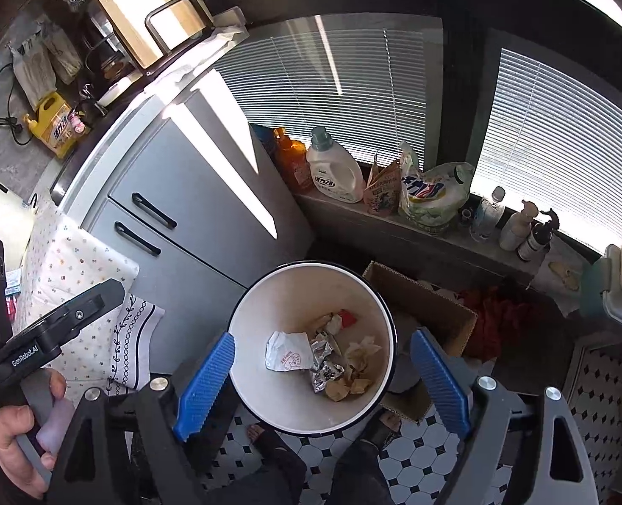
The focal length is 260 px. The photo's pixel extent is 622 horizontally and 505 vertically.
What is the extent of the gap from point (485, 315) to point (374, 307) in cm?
58.6

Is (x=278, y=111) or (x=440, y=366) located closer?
(x=440, y=366)

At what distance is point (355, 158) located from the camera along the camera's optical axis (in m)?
0.688

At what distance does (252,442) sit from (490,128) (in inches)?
51.44

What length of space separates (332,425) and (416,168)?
1.724ft

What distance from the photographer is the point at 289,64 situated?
51.0cm

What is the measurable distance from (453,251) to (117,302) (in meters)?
0.749

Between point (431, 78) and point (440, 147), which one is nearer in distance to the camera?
point (431, 78)

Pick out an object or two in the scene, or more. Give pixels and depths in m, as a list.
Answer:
- paper wrapper [286, 351]: 0.473 m
- white bin [258, 309]: 0.407 m

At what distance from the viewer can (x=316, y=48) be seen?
439 mm

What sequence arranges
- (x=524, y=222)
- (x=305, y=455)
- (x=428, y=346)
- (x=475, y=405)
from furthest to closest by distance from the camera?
(x=305, y=455) > (x=524, y=222) > (x=428, y=346) > (x=475, y=405)

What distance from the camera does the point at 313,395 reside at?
45.6 cm

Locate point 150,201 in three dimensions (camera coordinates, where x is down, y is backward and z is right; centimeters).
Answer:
(-9.8, -42.1, -30.6)

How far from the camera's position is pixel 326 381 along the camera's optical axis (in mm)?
487

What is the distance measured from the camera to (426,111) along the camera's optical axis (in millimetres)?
468

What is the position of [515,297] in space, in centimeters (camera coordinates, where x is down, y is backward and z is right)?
(13.9, -63.5, 65.0)

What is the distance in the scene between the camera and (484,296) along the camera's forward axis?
70.4 centimetres

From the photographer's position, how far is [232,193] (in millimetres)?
609
